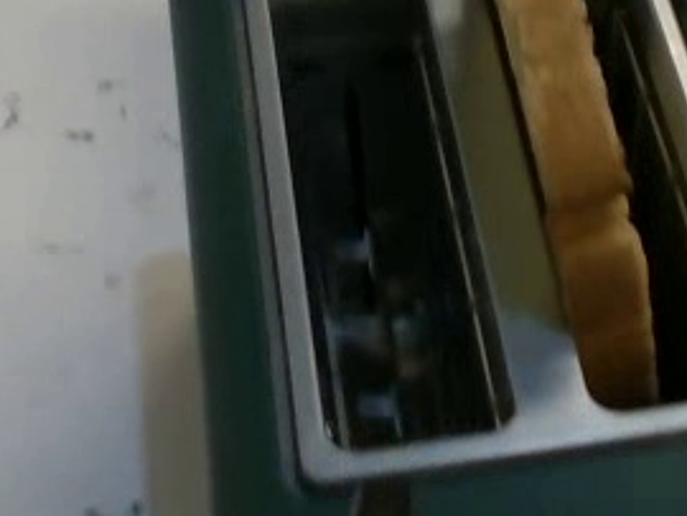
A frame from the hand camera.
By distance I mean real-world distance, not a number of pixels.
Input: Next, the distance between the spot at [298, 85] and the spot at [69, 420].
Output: 15.5 cm.
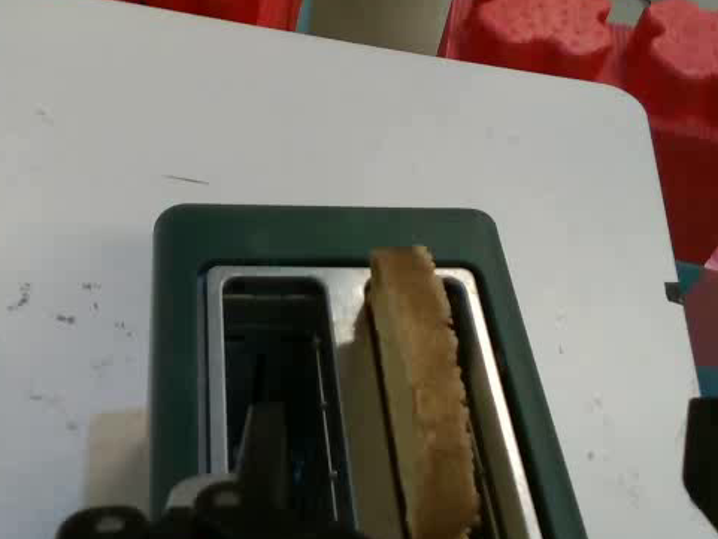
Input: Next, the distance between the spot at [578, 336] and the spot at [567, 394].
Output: 4.2 cm.
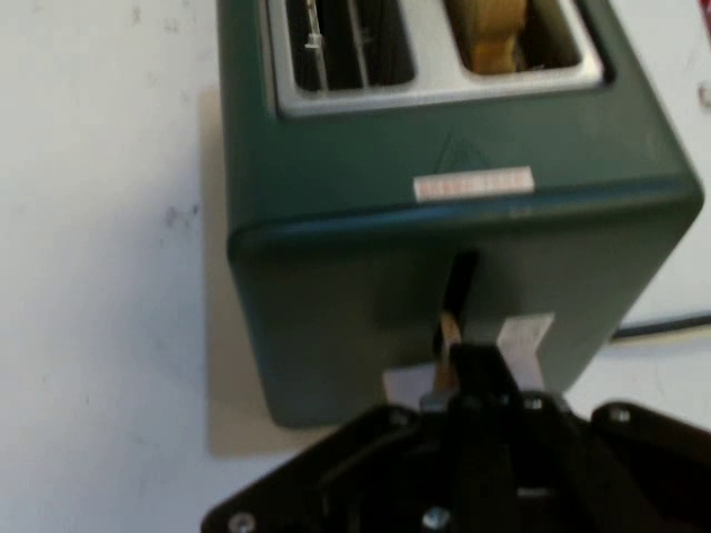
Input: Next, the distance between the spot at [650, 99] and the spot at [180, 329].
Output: 24.2 cm.
